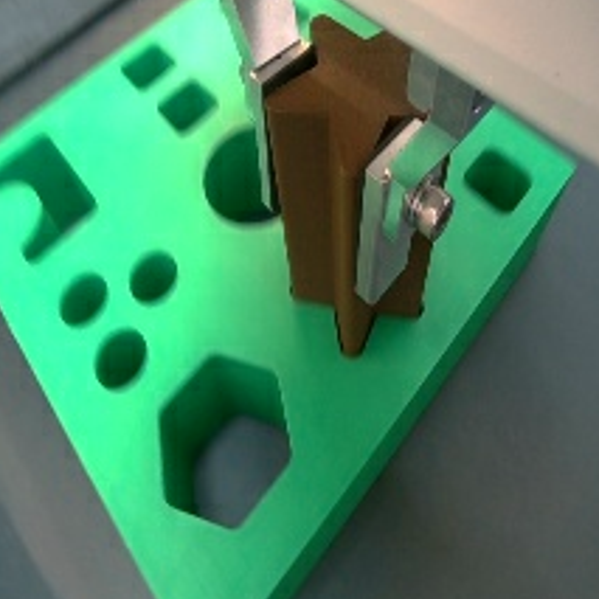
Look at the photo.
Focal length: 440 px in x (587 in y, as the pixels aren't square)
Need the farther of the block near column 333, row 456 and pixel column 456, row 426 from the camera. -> Farther: pixel column 456, row 426
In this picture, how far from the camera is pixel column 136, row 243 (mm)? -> About 206 millimeters from the camera.
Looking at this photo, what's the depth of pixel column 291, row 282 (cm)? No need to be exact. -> Its depth is about 18 centimeters.
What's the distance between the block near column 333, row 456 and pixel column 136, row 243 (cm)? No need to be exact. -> About 12 centimeters, straight-line.
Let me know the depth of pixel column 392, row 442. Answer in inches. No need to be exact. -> Pixel column 392, row 442 sits about 7 inches away.
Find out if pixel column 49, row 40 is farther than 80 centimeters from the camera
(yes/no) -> No.
